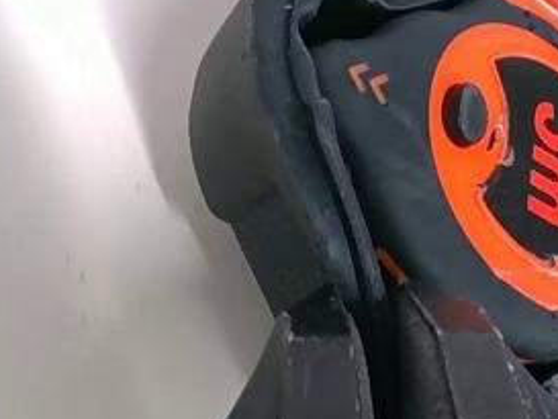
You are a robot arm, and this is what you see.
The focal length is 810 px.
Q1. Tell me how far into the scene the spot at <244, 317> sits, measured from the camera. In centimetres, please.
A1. It's 12.5 centimetres away.

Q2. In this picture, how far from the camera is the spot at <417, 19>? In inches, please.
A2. Roughly 4.5 inches from the viewpoint.

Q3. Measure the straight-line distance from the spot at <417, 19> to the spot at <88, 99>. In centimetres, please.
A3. Roughly 4.9 centimetres in a straight line.

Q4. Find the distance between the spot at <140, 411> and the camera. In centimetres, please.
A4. Around 11.3 centimetres.

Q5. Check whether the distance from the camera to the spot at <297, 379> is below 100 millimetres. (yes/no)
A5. yes

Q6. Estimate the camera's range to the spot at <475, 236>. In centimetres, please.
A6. Looks like 10.6 centimetres.

